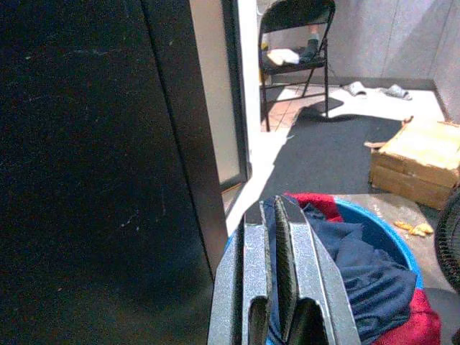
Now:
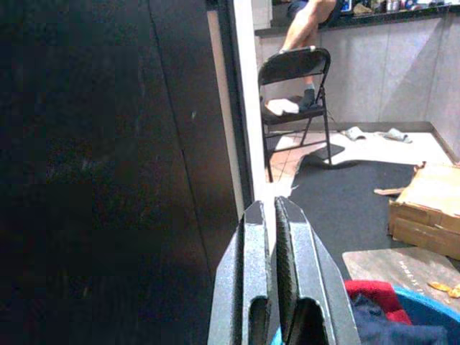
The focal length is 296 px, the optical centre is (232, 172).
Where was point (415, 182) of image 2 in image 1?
[400, 135]
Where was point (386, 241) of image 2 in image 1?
[365, 187]
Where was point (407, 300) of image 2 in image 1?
[345, 210]
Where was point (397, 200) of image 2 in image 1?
[379, 150]
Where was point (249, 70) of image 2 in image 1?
[248, 16]
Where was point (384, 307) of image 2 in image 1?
[326, 214]
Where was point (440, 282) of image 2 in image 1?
[404, 223]
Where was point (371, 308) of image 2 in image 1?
[316, 214]
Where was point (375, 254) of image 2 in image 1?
[353, 198]
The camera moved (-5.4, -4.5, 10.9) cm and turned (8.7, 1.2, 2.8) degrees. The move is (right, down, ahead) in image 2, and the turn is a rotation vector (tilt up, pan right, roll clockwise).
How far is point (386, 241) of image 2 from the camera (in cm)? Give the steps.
In image 1: (365, 187)
Lens distortion: small
With the camera's turn undone = (365, 187) rotated by (-8.7, -1.2, -2.8) degrees = (362, 226)
Disparity in x = 362 - 386 = -24 px
Pixels from centre = 362 - 232 = 130 px
Depth = (focal length · move right - pixels from centre · move ahead) / disparity = (296 · (-5.4) - 130 · 10.9) / (-24) = (-1598.4 - 1417) / (-24) = -3015.4 / (-24) = 125.6 cm
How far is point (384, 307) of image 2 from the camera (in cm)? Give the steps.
In image 1: (326, 214)
Lens distortion: small
With the camera's turn undone = (326, 214) rotated by (-8.7, -1.2, -2.8) degrees = (325, 256)
Disparity in x = 325 - 384 = -59 px
Pixels from centre = 325 - 232 = 93 px
Depth = (focal length · move right - pixels from centre · move ahead) / disparity = (296 · (-5.4) - 93 · 10.9) / (-59) = (-1598.4 - 1013.7) / (-59) = -2612.1 / (-59) = 44.3 cm
